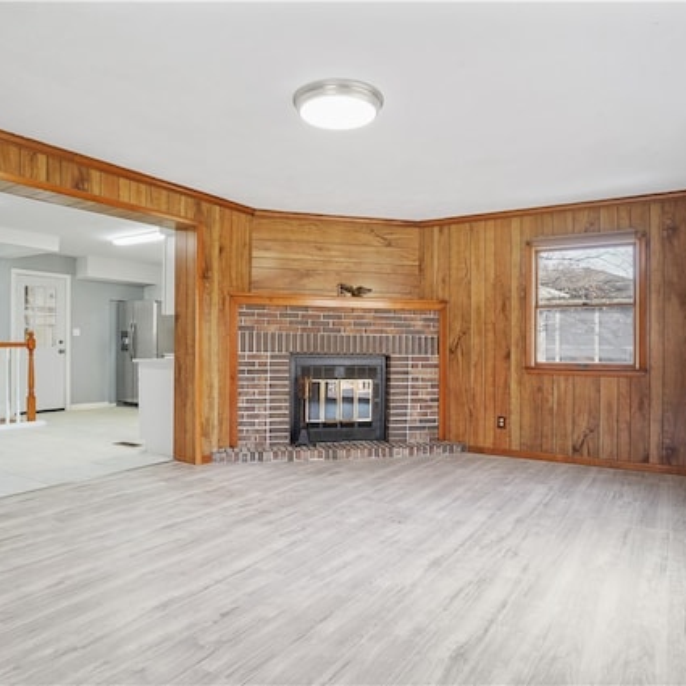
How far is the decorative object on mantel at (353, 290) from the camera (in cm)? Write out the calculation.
Opposite edges: (337, 286), (372, 291)
Physical size ≈ 34.7 cm
Size in the image = √((372 − 337)² + (291 − 286)²) = 35 px
Focal length ≈ 570 px
Distance from the camera = focal length × physical size ÷ size in the image = 570 × 34.7 ÷ 35 = 565.1 cm
